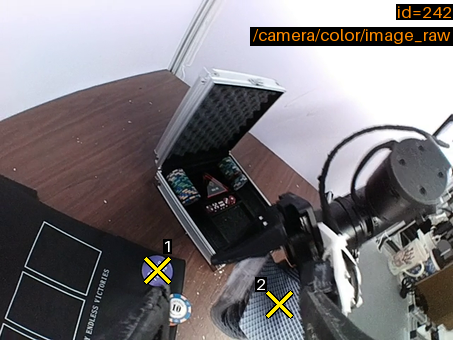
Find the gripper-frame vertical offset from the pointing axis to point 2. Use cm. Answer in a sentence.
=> Move 7.6 cm down.
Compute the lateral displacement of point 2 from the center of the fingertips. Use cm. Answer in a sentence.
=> My estimate is 3.5 cm to the right.
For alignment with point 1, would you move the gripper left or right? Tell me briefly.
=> Hmm, left.
